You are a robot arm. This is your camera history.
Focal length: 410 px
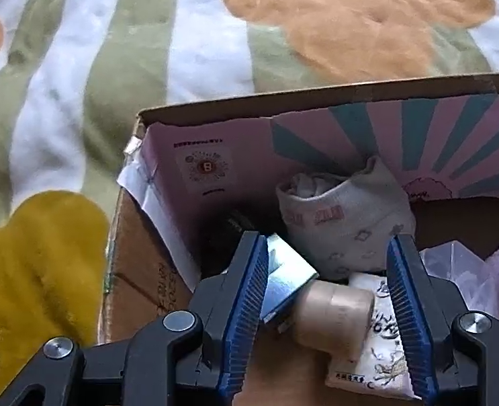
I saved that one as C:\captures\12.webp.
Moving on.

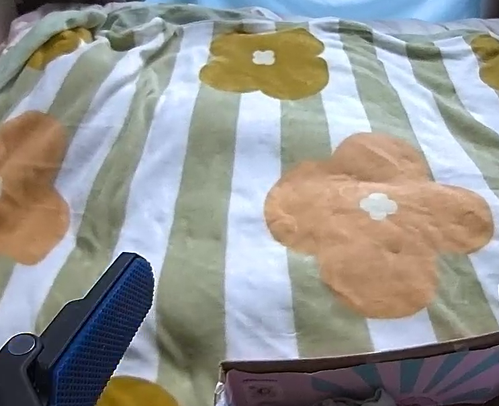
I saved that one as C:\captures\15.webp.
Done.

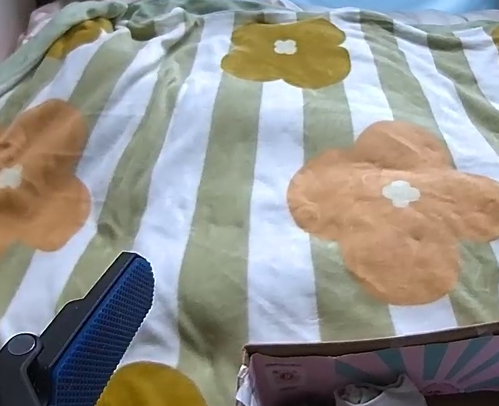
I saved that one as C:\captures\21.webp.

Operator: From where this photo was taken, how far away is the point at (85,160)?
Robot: About 0.566 m from the camera.
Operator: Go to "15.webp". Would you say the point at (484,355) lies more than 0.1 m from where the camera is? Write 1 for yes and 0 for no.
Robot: 1
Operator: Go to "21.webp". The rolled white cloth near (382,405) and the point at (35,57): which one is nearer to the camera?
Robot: It's the rolled white cloth near (382,405).
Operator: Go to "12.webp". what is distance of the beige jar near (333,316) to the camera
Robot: That's 0.177 m.
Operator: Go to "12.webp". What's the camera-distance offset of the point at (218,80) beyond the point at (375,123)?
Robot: Roughly 0.112 m.
